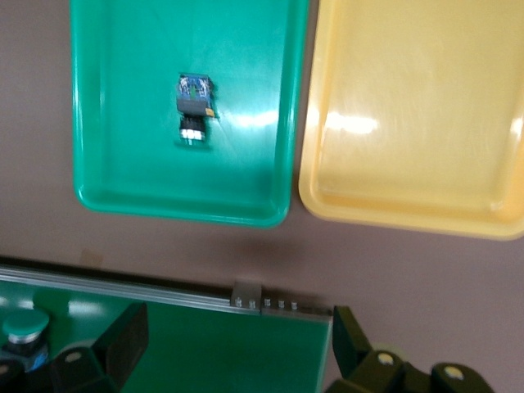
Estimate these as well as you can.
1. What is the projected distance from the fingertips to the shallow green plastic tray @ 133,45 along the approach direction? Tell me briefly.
Approx. 0.223 m.
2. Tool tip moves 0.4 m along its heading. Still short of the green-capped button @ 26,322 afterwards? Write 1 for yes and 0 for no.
0
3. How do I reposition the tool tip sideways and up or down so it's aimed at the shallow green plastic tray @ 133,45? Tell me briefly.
0.136 m left and 0.210 m up should do it.
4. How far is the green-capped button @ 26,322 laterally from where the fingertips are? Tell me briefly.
Roughly 0.248 m left for the green-capped button @ 26,322.
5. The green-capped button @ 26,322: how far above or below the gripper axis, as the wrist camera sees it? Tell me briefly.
About 0.098 m down.
